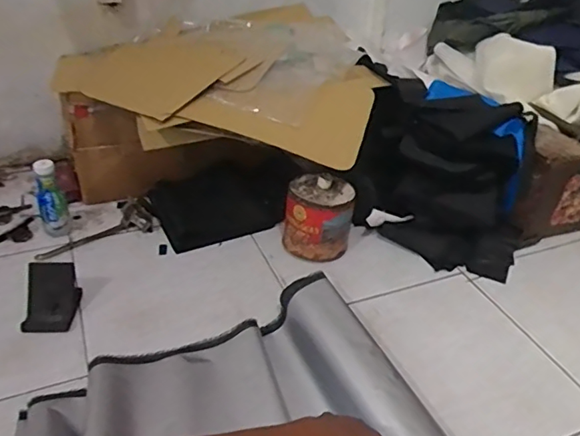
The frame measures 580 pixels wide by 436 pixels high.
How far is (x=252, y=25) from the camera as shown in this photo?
53.65 inches

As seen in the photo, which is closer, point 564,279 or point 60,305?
point 60,305

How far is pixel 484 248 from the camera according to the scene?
4.065 feet

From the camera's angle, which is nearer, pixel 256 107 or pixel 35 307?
pixel 35 307

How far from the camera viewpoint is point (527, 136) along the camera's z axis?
3.886 feet

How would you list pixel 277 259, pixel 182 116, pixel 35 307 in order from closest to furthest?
pixel 35 307 < pixel 182 116 < pixel 277 259

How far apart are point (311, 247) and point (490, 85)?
634 mm

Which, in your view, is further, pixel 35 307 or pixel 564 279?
pixel 564 279

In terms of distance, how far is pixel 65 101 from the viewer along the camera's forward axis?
3.681ft

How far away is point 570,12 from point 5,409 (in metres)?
1.680

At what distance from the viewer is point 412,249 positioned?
4.073 feet

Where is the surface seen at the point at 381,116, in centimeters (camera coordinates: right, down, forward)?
(20.8, -23.3, 121.6)

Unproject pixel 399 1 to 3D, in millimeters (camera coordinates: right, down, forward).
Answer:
(331, -651, 1602)

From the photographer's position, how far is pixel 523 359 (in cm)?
98.5

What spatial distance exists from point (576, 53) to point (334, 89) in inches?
25.92

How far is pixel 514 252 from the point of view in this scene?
1235 mm

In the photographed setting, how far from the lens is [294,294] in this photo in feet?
3.259

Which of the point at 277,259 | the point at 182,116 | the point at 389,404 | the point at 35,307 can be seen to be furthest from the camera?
the point at 277,259

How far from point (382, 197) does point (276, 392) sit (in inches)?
21.46

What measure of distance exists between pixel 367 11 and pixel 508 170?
2.290ft

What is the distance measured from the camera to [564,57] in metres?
1.355

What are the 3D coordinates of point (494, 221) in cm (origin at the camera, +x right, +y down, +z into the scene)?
(47.0, 0.7, 122.6)

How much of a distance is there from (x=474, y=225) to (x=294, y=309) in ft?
1.682
